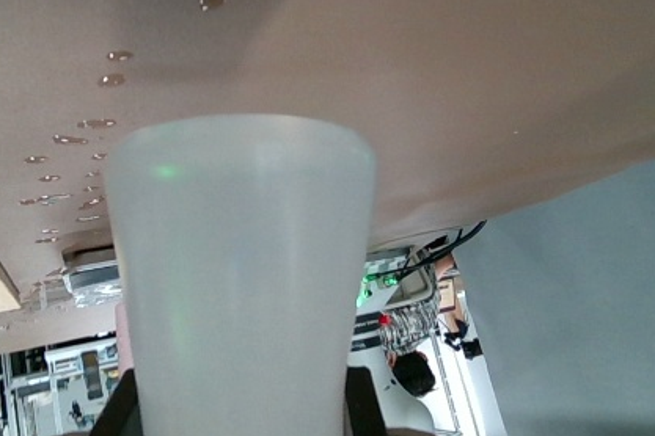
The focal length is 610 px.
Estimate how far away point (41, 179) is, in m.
0.375
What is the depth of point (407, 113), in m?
0.414
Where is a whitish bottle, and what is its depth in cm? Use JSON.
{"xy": [237, 295], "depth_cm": 12.6}
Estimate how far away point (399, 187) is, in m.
0.662
